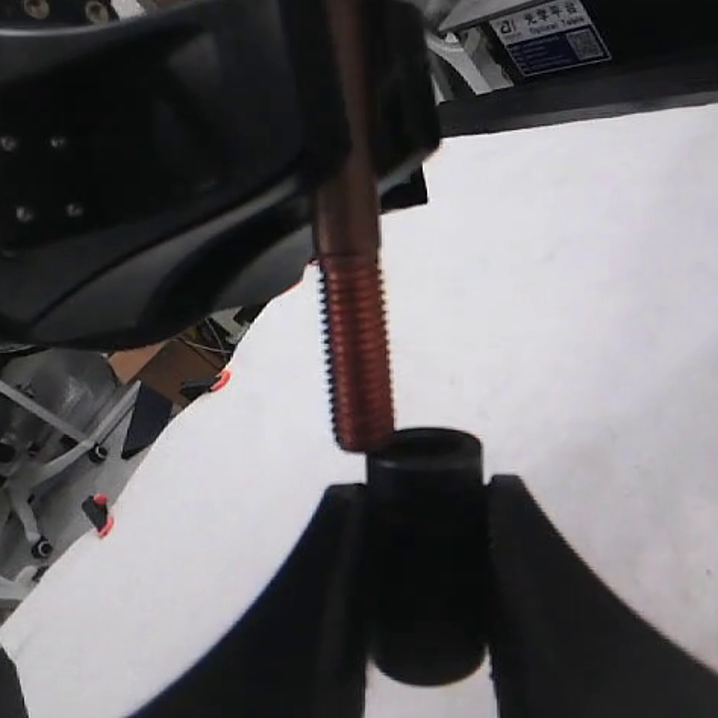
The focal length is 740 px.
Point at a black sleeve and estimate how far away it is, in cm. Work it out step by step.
Location: (423, 573)
Opposite edges: (423, 427), (433, 685)
Size in pixels = sqrt((433 - 423)**2 + (685 - 427)**2) = 258 px
Real size ~ 3.6 cm
Distance from the camera = focal length * real size / size in pixels = 740 * 3.6 / 258 = 10.3 cm
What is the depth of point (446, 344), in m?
0.523
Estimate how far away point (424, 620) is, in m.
0.106
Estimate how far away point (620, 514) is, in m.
0.343
